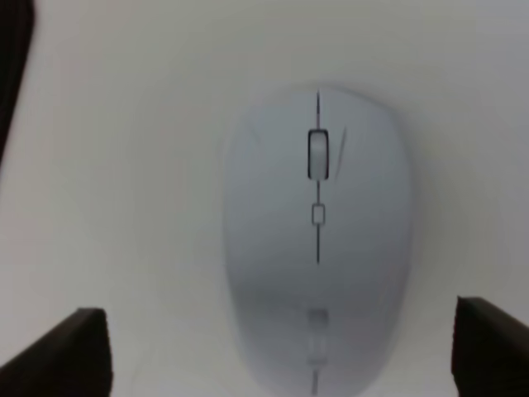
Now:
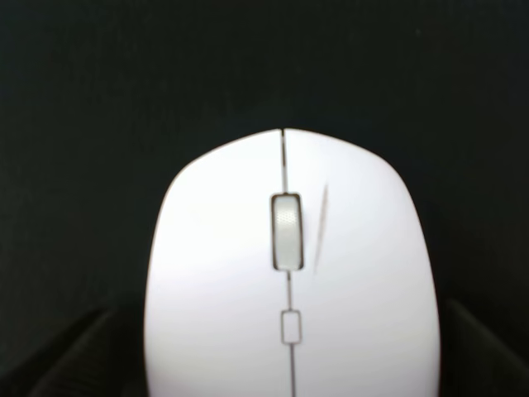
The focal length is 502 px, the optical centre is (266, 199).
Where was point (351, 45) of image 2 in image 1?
out of view
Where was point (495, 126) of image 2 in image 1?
out of view
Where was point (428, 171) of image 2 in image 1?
out of view
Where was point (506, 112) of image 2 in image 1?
out of view
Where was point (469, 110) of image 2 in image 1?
out of view
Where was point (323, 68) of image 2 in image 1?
out of view
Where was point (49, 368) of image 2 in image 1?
on the gripper
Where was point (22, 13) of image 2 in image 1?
out of view
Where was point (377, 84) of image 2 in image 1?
out of view
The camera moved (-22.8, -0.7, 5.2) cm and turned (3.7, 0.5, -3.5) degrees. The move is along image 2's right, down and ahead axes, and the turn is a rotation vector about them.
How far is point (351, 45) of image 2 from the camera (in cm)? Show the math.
In image 1: out of view, so can't triangulate
Depth: about 12.7 cm
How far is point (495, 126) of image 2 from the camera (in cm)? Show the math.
In image 1: out of view, so can't triangulate
Depth: about 12.5 cm
